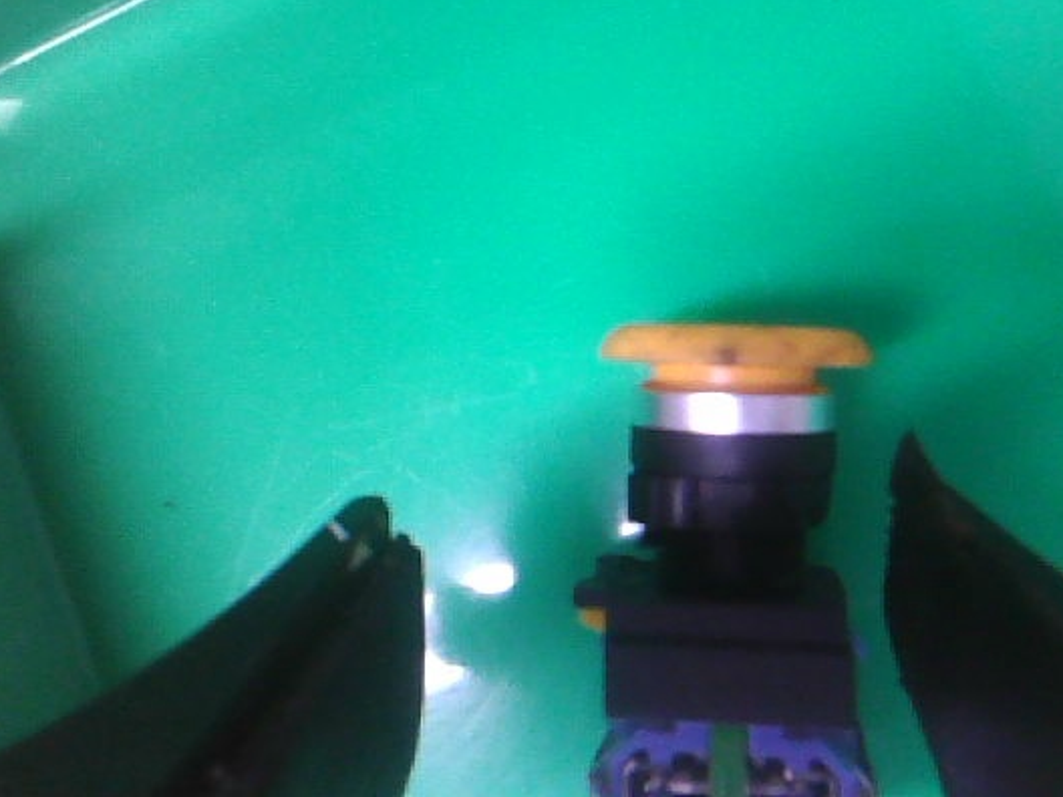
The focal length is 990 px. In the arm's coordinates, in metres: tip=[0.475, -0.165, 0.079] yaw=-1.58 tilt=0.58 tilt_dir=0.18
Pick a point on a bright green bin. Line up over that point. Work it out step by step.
Bright green bin: pixel (373, 117)
Going straight down, the gripper lands at: (653, 562)
Gap right in the picture ≈ -0.048 m
Gap up in the picture ≈ 0.070 m
Picture right, in the arm's axes = (cos(yaw), sin(yaw)) = (cos(-1.58), sin(-1.58)) = (-0.009, -1.000)
Picture up, in the arm's axes = (-sin(yaw), cos(yaw)) = (1.000, -0.009)
Move = gap right * picture right + gap up * picture up = -0.048 * (-0.009, -1.000) + 0.070 * (1.000, -0.009) = (0.070, 0.047) m
Target = tip + move = (0.475, -0.165) + (0.070, 0.047) = (0.545, -0.118) m
Distance to move = sqrt(0.070^2 + 0.047^2) = 0.084 m
Lined up before moving (within 0.02 m)? 0.084 >= 0.02, so no
